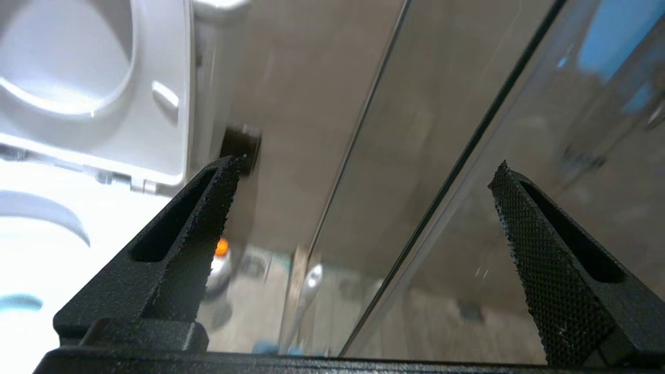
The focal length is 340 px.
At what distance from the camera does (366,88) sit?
79.2 cm

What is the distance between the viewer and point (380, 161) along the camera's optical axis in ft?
2.879

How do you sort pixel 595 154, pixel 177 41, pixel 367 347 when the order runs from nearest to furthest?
pixel 367 347 → pixel 177 41 → pixel 595 154

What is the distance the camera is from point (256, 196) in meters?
0.970

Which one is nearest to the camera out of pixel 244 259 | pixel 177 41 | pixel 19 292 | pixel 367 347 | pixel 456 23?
pixel 367 347

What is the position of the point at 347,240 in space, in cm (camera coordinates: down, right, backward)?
(16.7, 3.5, -102.3)

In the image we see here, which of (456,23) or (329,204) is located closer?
(456,23)

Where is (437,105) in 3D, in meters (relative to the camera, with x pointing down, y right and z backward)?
(-0.193, 0.242, -0.798)

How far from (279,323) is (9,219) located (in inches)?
24.51

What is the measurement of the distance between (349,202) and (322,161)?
0.144m

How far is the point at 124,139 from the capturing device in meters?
0.524

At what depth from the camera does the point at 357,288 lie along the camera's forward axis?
106.8 cm

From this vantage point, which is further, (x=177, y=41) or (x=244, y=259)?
(x=244, y=259)

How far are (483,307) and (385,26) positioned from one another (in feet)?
3.256

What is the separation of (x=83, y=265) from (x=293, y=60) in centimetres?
56.6

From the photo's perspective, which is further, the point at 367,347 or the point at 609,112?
the point at 609,112

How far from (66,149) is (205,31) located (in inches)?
11.50

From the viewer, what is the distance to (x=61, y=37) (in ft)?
1.579

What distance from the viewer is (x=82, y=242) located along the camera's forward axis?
523 mm

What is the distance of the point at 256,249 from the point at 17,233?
634 mm

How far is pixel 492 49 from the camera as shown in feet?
2.399

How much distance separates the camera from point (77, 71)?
19.52 inches

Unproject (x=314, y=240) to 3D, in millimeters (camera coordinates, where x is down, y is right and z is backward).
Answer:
(169, -68, -1038)
